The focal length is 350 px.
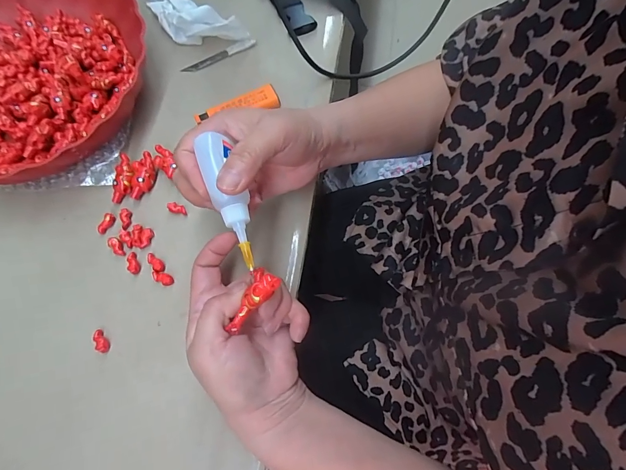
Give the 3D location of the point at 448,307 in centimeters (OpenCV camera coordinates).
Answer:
(9.5, 5.1, 24.6)

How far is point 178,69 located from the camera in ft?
1.231

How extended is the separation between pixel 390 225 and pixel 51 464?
1.238 feet

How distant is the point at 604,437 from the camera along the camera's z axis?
147mm

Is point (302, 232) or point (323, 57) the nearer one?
point (302, 232)

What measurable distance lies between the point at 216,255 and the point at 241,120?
0.321 ft

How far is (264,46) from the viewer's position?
14.74 inches

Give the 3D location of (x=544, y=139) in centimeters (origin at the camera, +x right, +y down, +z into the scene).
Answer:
(13.5, -5.6, 20.5)

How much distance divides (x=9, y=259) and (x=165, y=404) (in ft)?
0.634

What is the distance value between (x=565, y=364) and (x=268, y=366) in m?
0.170

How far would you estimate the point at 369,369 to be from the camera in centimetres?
39.3

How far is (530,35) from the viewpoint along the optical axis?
21.4cm

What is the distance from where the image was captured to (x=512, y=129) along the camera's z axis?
0.227 m

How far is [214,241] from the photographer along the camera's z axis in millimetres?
256

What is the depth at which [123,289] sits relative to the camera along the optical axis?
0.294 meters

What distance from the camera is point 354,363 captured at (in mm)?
396

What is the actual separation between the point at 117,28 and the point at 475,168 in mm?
372

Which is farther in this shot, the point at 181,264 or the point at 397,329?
the point at 397,329

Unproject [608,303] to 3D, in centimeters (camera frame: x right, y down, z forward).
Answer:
(13.2, 3.1, 15.8)

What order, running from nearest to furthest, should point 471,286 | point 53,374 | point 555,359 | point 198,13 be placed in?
point 555,359, point 471,286, point 53,374, point 198,13

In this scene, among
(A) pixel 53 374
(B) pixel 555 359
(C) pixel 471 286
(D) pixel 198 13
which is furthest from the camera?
(D) pixel 198 13

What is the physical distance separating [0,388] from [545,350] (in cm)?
37.6
